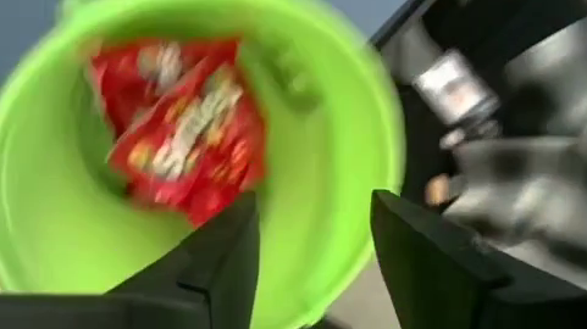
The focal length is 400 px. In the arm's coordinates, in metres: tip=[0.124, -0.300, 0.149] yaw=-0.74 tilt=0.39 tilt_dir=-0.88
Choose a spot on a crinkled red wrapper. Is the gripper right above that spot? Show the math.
Crinkled red wrapper: pixel (169, 124)
Where the gripper would land: (229, 118)
Error right in the picture ~ -0.026 m
Error up in the picture ~ 0.000 m
Picture right, in the arm's axes = (cos(yaw), sin(yaw)) = (cos(-0.74), sin(-0.74)) = (0.738, -0.674)
Picture up, in the arm's axes = (-sin(yaw), cos(yaw)) = (0.674, 0.738)
Move = error right * picture right + error up * picture up = -0.026 * (0.738, -0.674) + 0.000 * (0.674, 0.738) = (-0.019, 0.018) m
Target = tip + move = (0.124, -0.300) + (-0.019, 0.018) = (0.105, -0.282) m
Distance to move = sqrt((-0.019)**2 + 0.018**2) = 0.026 m
Lined up (within 0.02 m)? 0.026 >= 0.02, so no
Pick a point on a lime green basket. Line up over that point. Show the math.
Lime green basket: pixel (66, 237)
Where the gripper would land: (229, 118)
Error right in the picture ~ -0.071 m
Error up in the picture ~ -0.030 m
Picture right, in the arm's axes = (cos(yaw), sin(yaw)) = (cos(-0.74), sin(-0.74)) = (0.738, -0.674)
Picture up, in the arm's axes = (-sin(yaw), cos(yaw)) = (0.674, 0.738)
Move = error right * picture right + error up * picture up = -0.071 * (0.738, -0.674) + (-0.030) * (0.674, 0.738) = (-0.073, 0.026) m
Target = tip + move = (0.124, -0.300) + (-0.073, 0.026) = (0.051, -0.274) m
Distance to move = sqrt((-0.073)**2 + 0.026**2) = 0.077 m
Already lined up (within 0.02 m)? 0.077 >= 0.02, so no
